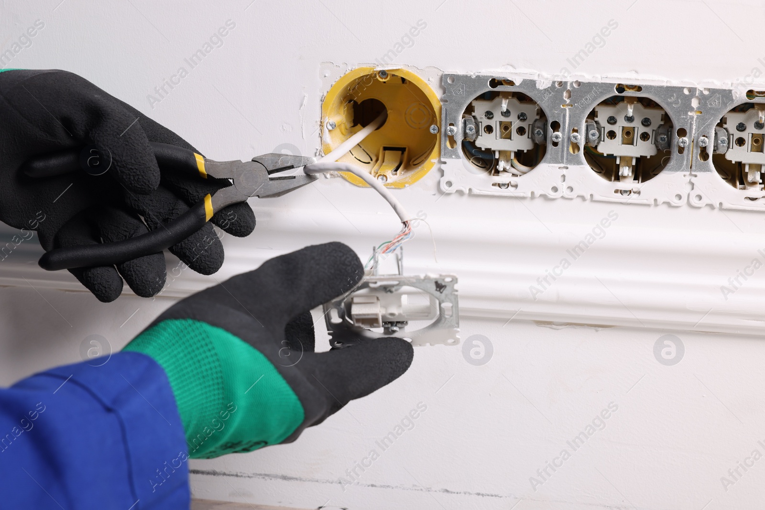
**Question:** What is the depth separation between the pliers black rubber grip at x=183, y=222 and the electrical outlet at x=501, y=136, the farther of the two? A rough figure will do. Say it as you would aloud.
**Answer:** seven centimetres

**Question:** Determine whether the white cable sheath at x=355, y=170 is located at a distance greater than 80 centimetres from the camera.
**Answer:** no

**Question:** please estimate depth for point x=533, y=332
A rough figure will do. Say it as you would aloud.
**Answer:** forty-six centimetres

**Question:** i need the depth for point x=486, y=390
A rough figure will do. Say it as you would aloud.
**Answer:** forty-seven centimetres

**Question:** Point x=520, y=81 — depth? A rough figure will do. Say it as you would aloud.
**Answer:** forty-three centimetres

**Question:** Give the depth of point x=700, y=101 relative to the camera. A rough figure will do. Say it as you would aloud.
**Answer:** forty-two centimetres

